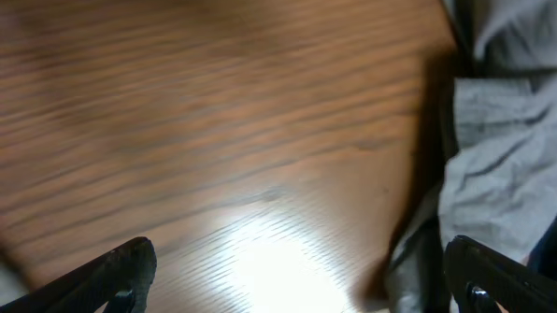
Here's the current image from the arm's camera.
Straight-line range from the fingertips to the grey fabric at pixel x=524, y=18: 252 mm.
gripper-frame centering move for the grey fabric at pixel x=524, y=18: Right: 169 mm, then up: 59 mm.
